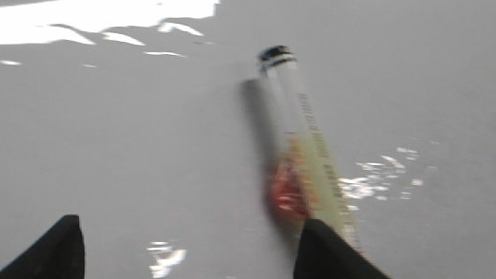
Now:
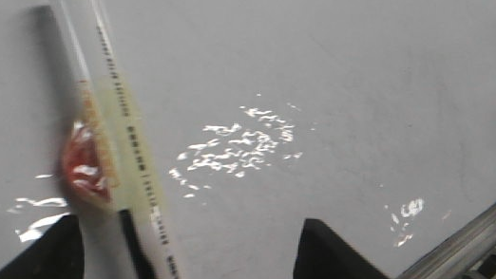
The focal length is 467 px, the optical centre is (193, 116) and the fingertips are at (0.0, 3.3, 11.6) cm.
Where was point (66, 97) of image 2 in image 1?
[268, 145]
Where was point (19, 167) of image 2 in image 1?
[240, 195]
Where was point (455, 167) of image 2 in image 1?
out of view
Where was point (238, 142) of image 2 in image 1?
[395, 177]
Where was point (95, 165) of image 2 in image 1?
[299, 194]
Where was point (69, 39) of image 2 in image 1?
[279, 103]
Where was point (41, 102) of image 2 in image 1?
[251, 148]
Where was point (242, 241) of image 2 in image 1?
[407, 262]
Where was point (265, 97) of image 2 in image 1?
[415, 138]
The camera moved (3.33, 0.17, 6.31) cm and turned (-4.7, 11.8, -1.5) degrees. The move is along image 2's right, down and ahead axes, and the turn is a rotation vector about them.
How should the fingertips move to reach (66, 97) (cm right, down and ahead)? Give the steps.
Match in image 1: (268, 145)
Lens distortion: small
With the camera's turn undone = (268, 145) rotated by (4.7, -11.8, 1.5) degrees = (171, 107)
Parallax in x = 171 − 66 = 105 px
Pixels from centre = 171 − 193 = -22 px
Depth = (focal length × move right − pixels from centre × move ahead) / parallax = (467 × 3.33 − (-22) × 6.31) / 105 = (1555.11 − (-138.82)) / 105 = 1693.93 / 105 = 16.1 cm
Right of the camera = (x − centre x) × depth / focal length = (66 − 193) × 16.1 / 467 = -4.4 cm
Down from the camera = (y − centre y) × depth / focal length = (97 − 116) × 16.1 / 467 = -0.7 cm
From the fingertips = (right, down, depth) − fingertips = (-4.4, -0.7, 16.1) − (0.0, 3.3, 11.6) = (-4.4, -4.0, 4.5) cm
If I closed now, would that point be between the fingertips? no
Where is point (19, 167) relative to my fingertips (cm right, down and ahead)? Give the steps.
Match in image 1: (240, 195)
Lens distortion: small
With the camera's turn undone = (240, 195) rotated by (4.7, -11.8, 1.5) degrees = (142, 156)
Parallax in x = 142 − 19 = 123 px
Pixels from centre = 142 − 193 = -51 px
Depth = (focal length × move right − pixels from centre × move ahead) / parallax = (467 × 3.33 − (-51) × 6.31) / 123 = (1555.11 − (-321.81)) / 123 = 1876.92 / 123 = 15.3 cm
Right of the camera = (x − centre x) × depth / focal length = (19 − 193) × 15.3 / 467 = -5.7 cm
Down from the camera = (y − centre y) × depth / focal length = (167 − 116) × 15.3 / 467 = 1.7 cm
From the fingertips = (right, down, depth) − fingertips = (-5.7, 1.7, 15.3) − (0.0, 3.3, 11.6) = (-5.7, -1.6, 3.7) cm
If I closed now, would that point be between the fingertips? no
